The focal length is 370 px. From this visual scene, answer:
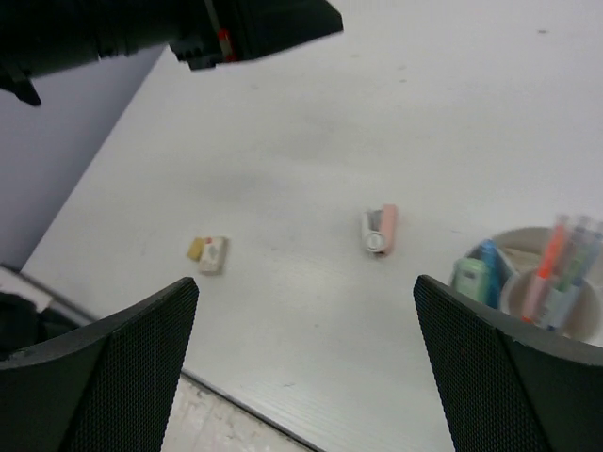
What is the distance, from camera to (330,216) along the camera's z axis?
494mm

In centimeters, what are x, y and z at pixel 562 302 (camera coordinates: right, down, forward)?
(18.5, 5.2, 26.7)

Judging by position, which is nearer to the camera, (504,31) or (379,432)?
(379,432)

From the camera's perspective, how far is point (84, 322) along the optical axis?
56.2 centimetres

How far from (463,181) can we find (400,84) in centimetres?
19.0

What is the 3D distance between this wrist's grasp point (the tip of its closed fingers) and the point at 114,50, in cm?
18.2

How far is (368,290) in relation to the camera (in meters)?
0.434

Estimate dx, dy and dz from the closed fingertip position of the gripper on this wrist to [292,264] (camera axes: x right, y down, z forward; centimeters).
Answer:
(-2.0, 2.4, 33.4)

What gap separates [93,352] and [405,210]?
16.47 inches

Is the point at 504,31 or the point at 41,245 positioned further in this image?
the point at 41,245

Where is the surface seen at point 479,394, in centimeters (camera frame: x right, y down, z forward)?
(4.4, 4.2, 9.5)

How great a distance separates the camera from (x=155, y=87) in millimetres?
770

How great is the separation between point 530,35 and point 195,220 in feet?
1.791

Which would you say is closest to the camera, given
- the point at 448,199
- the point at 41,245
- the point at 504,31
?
the point at 448,199

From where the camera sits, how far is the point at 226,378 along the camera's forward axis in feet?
1.478

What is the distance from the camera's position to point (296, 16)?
0.242 m

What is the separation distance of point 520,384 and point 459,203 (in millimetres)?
392

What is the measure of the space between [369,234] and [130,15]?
12.22 inches

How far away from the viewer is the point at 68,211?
70.0 centimetres

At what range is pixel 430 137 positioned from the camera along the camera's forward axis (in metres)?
0.490

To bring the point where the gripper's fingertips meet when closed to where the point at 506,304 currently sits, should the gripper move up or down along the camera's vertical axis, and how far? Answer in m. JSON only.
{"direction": "down", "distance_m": 0.038}

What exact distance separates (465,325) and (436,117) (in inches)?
17.93

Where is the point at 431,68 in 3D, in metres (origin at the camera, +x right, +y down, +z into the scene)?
(0.178, -0.238, 0.536)

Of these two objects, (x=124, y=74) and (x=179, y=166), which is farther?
(x=124, y=74)

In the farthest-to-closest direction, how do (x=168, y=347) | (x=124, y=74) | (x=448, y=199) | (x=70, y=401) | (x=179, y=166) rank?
1. (x=124, y=74)
2. (x=179, y=166)
3. (x=448, y=199)
4. (x=168, y=347)
5. (x=70, y=401)

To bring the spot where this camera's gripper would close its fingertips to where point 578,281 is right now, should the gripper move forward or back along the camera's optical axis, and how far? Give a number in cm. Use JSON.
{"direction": "forward", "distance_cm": 10.3}

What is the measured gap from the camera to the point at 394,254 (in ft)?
1.446
